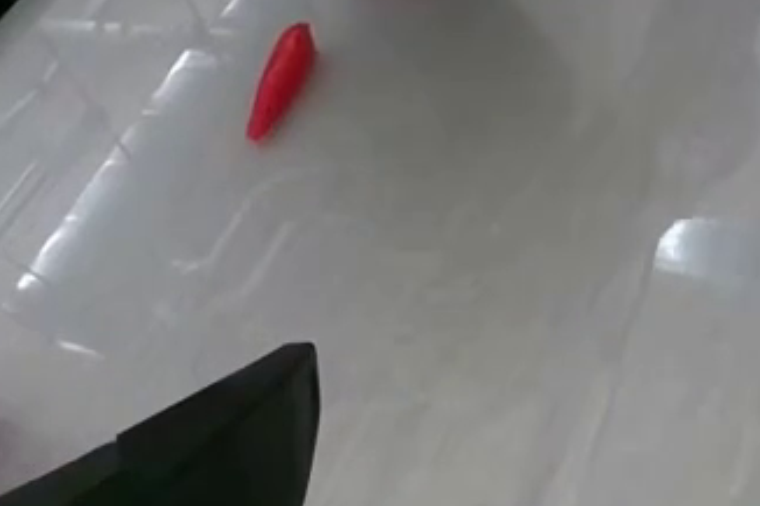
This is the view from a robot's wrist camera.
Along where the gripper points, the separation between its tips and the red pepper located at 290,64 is 23.0 centimetres.
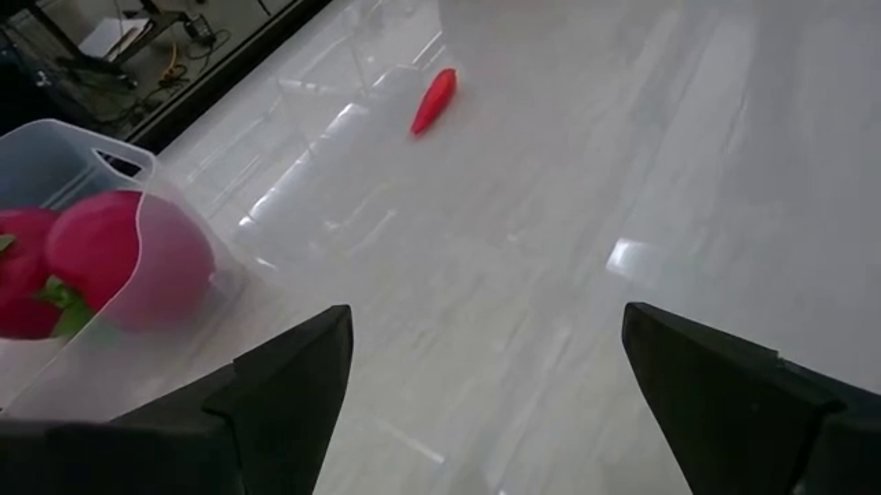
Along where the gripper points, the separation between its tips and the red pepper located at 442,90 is 23.2 centimetres.
